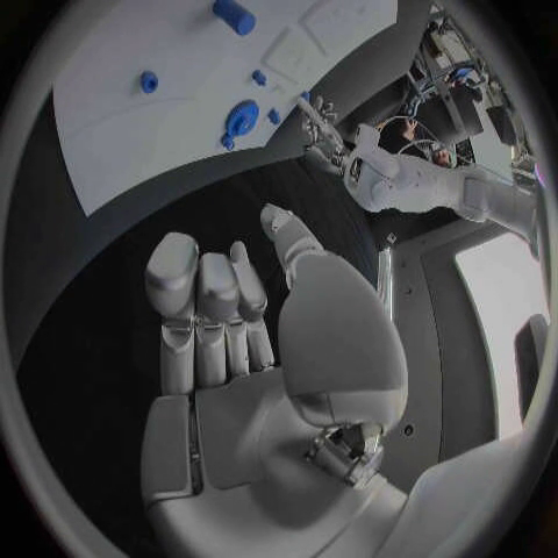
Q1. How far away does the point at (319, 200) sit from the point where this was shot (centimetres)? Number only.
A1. 137.6

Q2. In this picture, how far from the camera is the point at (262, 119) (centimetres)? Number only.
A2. 24.4

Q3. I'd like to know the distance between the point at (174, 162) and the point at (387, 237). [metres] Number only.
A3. 3.174

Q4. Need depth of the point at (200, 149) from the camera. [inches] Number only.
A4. 8.1

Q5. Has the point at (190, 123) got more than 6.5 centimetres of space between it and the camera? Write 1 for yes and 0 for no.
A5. 1

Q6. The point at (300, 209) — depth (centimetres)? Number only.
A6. 114.4

